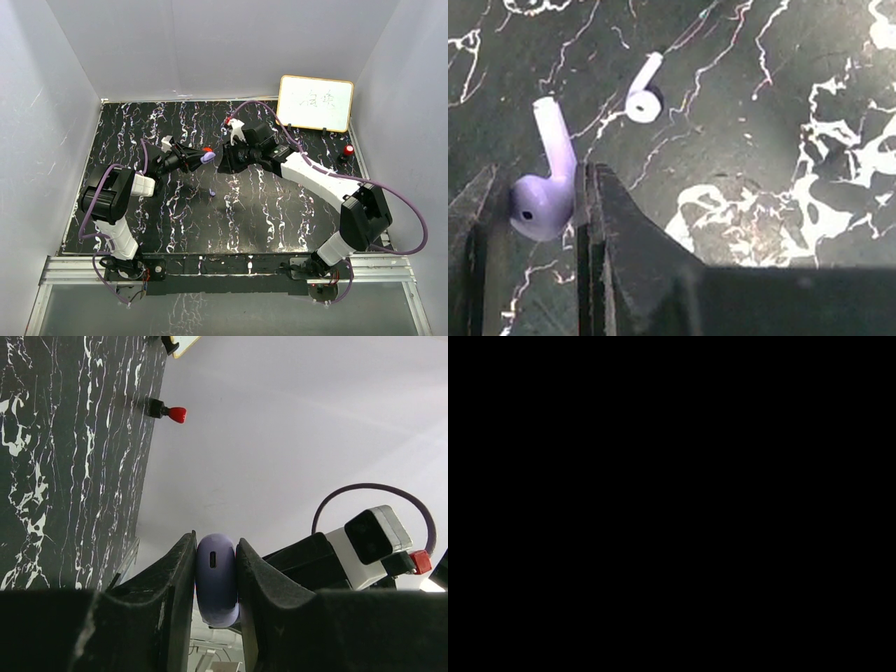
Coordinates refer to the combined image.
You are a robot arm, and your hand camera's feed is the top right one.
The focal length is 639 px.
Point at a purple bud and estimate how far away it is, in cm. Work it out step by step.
Location: (541, 201)
Edges: (539, 241), (548, 98)
Size in pixels = √((548 − 539)² + (241 − 98)²) = 143 px
Real size ≈ 3.3 cm
Depth = focal length × real size / size in pixels = 639 × 3.3 / 143 = 14.7 cm
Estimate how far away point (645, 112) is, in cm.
29.6
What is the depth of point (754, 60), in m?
0.284
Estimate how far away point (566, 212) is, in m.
0.143
